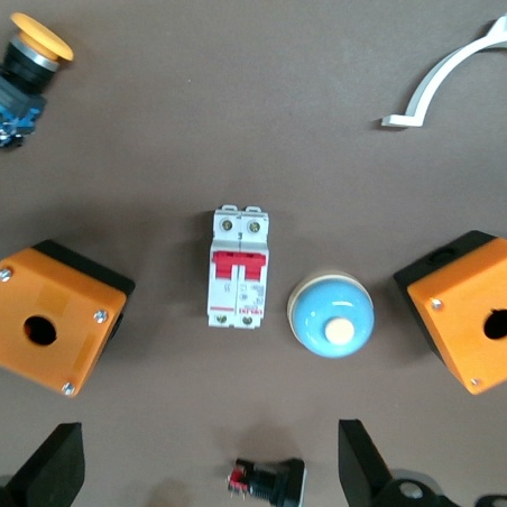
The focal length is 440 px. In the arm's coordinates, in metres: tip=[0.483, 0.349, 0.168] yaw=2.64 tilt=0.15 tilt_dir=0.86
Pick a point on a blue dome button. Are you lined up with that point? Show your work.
Blue dome button: at (330, 315)
Going straight down, the gripper lands at: (225, 318)
Error right in the image ≈ 0.071 m
Error up in the image ≈ -0.008 m
Image right, in the arm's axes = (cos(yaw), sin(yaw)) = (cos(2.64), sin(2.64)) = (-0.877, 0.481)
Image up, in the arm's axes = (-sin(yaw), cos(yaw)) = (-0.481, -0.877)
Move = error right · image right + error up · image up = 0.071 · (-0.877, 0.481) + (-0.008) · (-0.481, -0.877) = (-0.058, 0.041) m
Target = tip + move = (0.483, 0.349) + (-0.058, 0.041) = (0.425, 0.390) m
Length of the move = √((-0.058)² + 0.041²) = 0.071 m
Lined up (within 0.02 m)? 0.071 ≥ 0.02, so no
